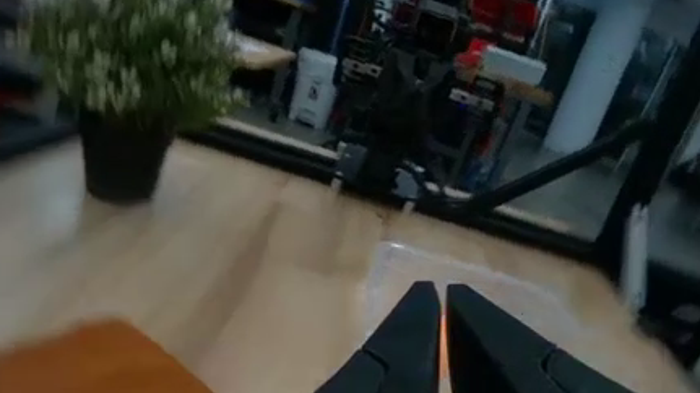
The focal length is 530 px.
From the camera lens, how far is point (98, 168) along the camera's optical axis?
0.516 m

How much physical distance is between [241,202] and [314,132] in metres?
3.939

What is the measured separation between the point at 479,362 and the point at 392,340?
1.4 cm

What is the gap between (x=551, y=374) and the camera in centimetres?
6.4

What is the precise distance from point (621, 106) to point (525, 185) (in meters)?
4.732

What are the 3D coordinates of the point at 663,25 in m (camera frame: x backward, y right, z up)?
(-4.538, 2.808, 1.540)

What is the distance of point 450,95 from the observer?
57.1cm

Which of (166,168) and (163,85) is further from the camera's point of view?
(166,168)

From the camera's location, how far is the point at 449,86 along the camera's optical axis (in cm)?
55.4

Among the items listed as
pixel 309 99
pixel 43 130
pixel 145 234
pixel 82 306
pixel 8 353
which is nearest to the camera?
pixel 8 353

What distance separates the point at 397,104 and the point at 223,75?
0.574 feet

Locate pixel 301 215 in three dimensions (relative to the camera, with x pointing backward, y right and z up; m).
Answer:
(-0.635, -0.057, -0.023)

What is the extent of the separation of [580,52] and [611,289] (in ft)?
15.376

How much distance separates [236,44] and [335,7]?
14.598ft

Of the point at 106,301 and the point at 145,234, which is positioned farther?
the point at 145,234

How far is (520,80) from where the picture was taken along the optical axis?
2686mm

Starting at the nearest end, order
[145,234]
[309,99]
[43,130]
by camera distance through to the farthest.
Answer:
1. [145,234]
2. [43,130]
3. [309,99]

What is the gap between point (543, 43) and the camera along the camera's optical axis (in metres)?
4.857

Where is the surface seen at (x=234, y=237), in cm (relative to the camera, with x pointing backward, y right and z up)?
(-53.4, -11.4, -4.2)

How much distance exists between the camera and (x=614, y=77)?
4.743m

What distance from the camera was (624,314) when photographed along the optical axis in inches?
24.88

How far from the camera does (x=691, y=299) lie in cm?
83.1

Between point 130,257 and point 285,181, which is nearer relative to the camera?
point 130,257
